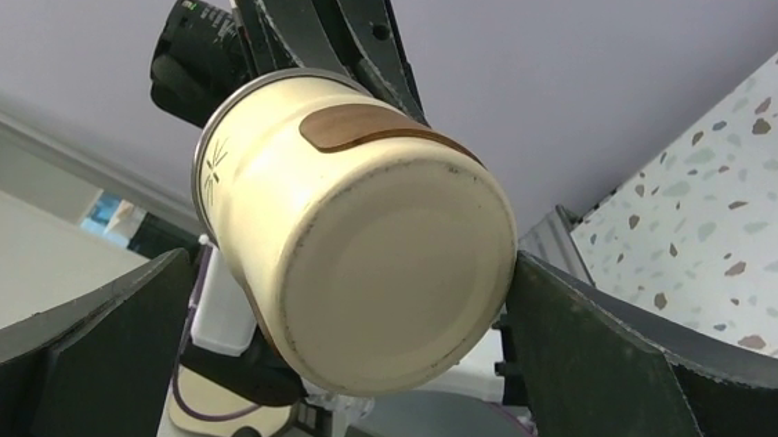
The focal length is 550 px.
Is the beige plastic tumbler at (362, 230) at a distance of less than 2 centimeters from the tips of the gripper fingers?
No.
